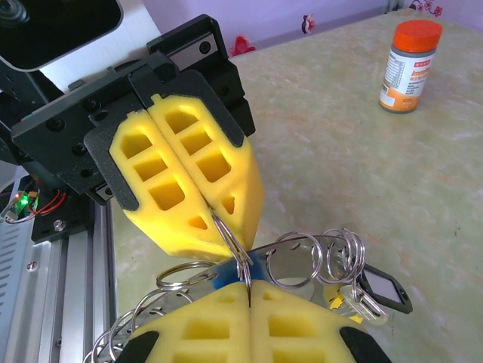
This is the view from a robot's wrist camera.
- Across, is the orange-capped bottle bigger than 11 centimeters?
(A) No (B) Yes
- (A)
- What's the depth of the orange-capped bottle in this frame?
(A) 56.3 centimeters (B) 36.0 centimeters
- (B)
